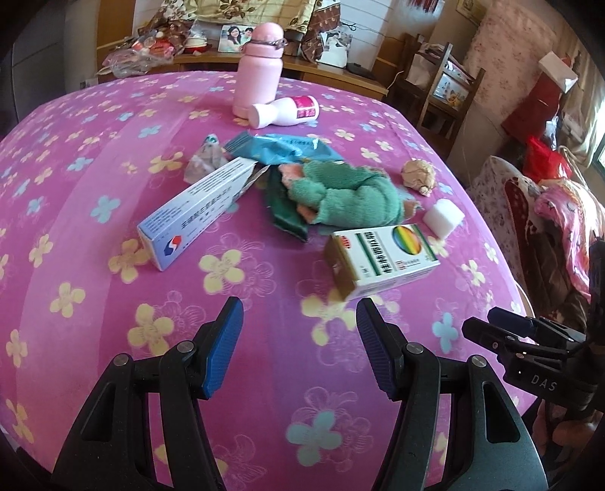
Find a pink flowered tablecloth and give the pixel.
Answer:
(114,113)

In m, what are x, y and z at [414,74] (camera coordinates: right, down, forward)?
(0.771, -1.155, 1.097)

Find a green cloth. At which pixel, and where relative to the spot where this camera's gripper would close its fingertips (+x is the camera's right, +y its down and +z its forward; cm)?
(348, 196), offset (4.3, -7.9, 6.9)

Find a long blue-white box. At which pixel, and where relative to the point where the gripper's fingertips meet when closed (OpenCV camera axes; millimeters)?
[197, 213], offset (-73, -58, 25)

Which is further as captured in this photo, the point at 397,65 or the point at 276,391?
the point at 397,65

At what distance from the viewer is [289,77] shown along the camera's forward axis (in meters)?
1.12

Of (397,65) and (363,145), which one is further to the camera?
(397,65)

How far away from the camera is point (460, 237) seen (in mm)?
280

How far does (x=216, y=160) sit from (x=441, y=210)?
262 mm

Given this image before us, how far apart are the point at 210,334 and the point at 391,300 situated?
0.518 feet

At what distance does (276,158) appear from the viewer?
0.714 ft

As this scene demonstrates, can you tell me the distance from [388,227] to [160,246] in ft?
0.62

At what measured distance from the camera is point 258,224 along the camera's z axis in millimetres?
206

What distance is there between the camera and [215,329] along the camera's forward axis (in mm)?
89

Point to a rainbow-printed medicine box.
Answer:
(382, 259)

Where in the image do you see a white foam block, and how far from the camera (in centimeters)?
[442,217], 24.5 centimeters

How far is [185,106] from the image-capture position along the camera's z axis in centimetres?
33.4

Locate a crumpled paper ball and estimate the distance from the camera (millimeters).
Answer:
(418, 176), 290 millimeters

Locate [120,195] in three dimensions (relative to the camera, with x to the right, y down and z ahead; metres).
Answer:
(-0.189, -0.054, 0.187)

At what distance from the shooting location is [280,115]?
0.31 meters

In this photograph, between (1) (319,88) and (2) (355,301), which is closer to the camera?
(2) (355,301)

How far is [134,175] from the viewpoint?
20.8cm

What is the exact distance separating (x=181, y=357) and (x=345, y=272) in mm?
131
